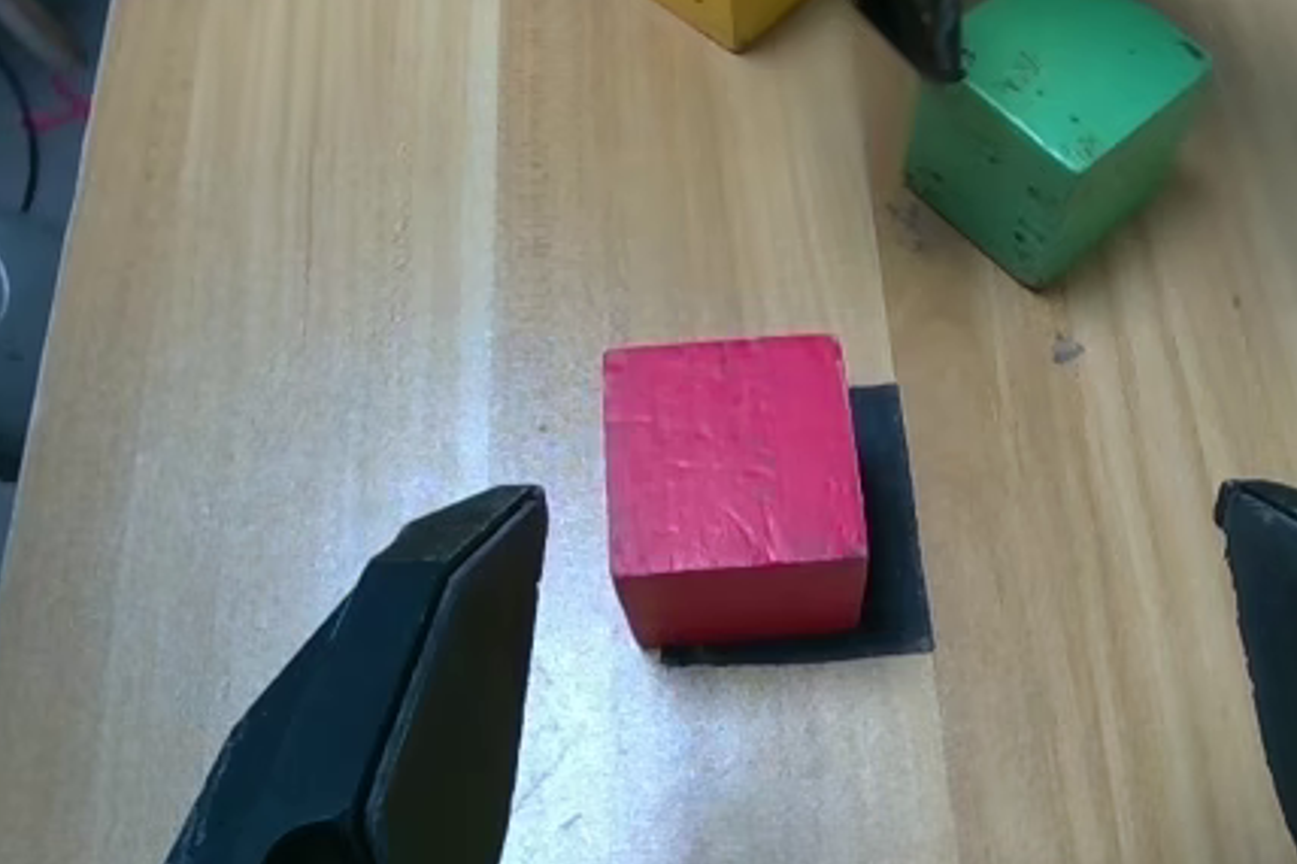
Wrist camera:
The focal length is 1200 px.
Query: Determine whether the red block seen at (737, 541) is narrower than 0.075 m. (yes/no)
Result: yes
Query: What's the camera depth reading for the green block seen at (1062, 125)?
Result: Its depth is about 0.210 m.
